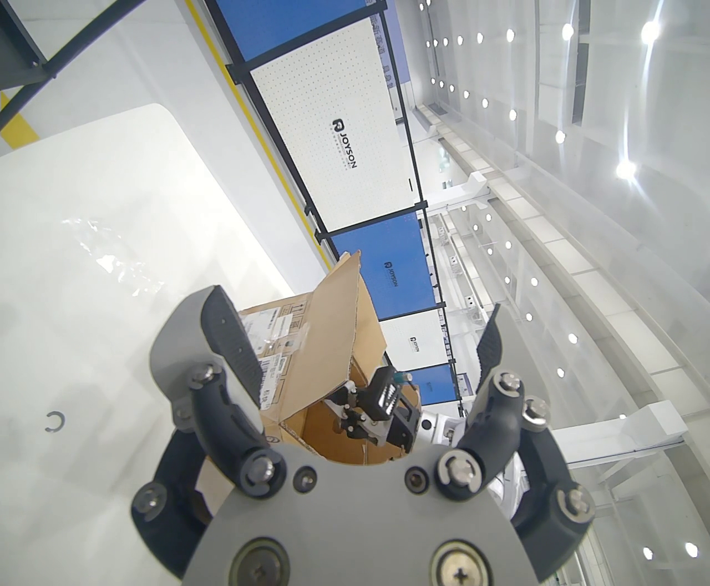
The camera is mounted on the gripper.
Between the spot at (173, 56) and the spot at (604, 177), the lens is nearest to the spot at (173, 56).
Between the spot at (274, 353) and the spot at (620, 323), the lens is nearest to the spot at (274, 353).
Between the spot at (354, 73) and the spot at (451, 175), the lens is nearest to the spot at (354, 73).
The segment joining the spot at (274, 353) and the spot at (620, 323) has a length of 6.0 m.
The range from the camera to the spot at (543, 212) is 5.7 m.
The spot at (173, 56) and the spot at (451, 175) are 7.2 m apart.
